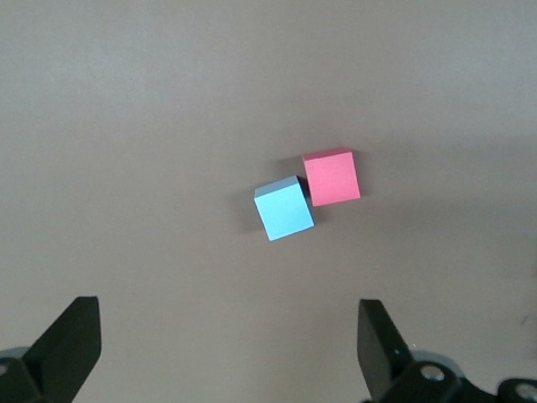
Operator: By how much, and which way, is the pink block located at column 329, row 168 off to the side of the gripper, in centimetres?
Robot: right: 10.0 cm
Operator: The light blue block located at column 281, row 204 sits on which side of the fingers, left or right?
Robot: right
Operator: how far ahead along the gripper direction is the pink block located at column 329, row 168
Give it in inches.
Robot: about 15.1 in
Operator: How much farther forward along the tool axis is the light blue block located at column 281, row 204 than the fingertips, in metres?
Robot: about 0.387 m
